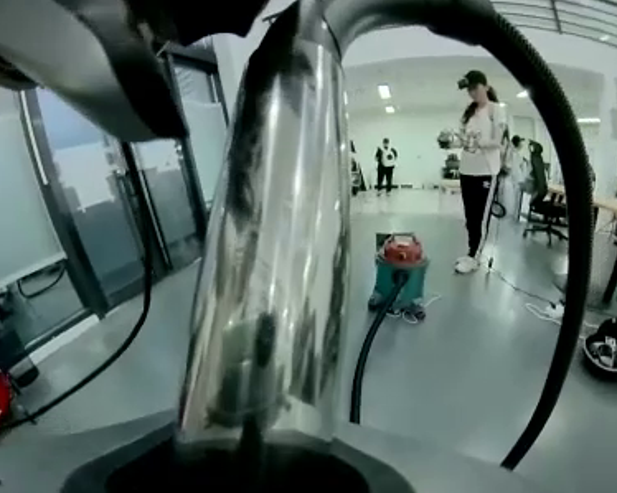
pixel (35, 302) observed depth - 1.2 m
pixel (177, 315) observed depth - 1.7 m
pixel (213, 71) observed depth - 3.2 m
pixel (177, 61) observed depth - 2.5 m
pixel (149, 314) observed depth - 1.7 m
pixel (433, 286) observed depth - 1.9 m
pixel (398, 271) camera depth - 1.5 m
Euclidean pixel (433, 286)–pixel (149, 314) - 2.3 m
